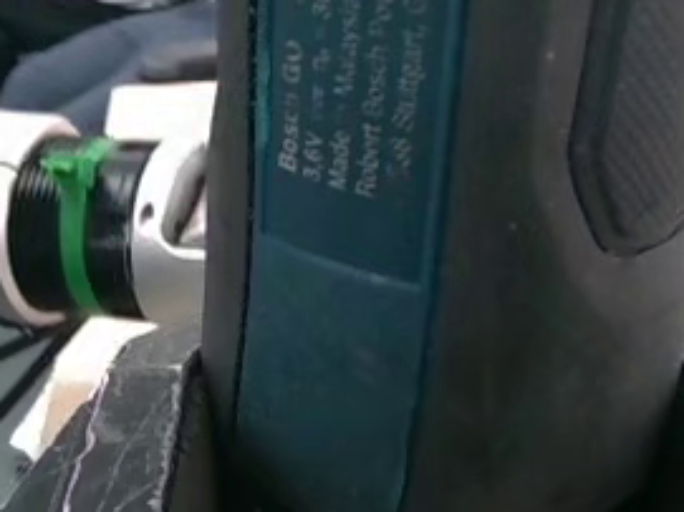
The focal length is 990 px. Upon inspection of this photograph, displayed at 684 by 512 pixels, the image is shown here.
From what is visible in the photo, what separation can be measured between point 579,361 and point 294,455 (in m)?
0.02

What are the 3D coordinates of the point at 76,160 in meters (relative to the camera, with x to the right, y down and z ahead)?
(-0.077, -0.028, 0.289)

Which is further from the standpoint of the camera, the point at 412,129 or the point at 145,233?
the point at 145,233

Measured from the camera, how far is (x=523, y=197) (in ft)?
0.19

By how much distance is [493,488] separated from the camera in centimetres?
6.9

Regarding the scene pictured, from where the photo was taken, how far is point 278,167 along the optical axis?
0.209ft

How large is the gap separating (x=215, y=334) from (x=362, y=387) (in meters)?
0.01

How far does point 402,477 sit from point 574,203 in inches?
0.90

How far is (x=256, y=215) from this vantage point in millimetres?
66

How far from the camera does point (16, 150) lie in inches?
11.81

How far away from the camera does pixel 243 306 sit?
7.0cm

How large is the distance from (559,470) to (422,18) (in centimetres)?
3.3

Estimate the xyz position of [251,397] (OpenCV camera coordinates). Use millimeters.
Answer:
(-6, 10, 73)

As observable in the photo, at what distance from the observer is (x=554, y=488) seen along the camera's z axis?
0.231 feet

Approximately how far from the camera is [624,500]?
3.04 inches

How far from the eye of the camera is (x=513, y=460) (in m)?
0.07

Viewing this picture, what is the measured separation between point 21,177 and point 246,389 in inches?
9.40

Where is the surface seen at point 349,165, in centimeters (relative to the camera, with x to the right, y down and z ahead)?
(0.1, -0.6, 6.1)

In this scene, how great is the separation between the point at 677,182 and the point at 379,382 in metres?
0.02
